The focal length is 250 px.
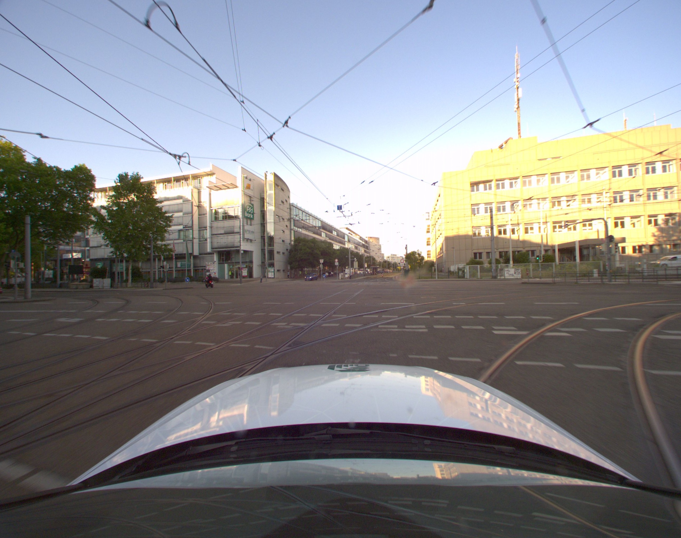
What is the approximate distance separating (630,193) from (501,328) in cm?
6308

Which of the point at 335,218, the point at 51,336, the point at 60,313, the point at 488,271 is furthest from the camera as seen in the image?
the point at 488,271

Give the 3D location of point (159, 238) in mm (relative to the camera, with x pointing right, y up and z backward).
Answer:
(-27400, 4227, -37559)

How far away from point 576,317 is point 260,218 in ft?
207

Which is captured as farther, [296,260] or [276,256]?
[296,260]

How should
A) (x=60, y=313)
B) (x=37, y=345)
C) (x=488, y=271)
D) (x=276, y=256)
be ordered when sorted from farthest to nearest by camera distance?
(x=276, y=256), (x=488, y=271), (x=60, y=313), (x=37, y=345)

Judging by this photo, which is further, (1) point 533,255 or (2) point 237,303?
(1) point 533,255

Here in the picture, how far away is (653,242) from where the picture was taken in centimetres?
4460

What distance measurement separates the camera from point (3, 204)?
108 ft

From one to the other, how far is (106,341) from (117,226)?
3790 centimetres

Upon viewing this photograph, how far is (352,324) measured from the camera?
7661mm

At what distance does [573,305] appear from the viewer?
9.97m

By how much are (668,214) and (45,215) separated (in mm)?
100201

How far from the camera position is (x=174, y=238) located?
6192 cm

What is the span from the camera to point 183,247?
200 feet

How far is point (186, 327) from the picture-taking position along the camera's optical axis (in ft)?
25.9

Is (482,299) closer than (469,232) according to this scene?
Yes

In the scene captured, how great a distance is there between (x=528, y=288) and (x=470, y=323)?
1586 cm

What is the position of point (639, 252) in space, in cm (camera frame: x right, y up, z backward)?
(5231, 272, -4538)

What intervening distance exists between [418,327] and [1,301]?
31364 mm

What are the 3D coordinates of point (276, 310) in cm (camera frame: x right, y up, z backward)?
(-293, -180, -1090)

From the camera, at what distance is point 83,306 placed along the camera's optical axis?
47.8 feet

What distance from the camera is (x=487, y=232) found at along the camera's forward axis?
56.0 metres
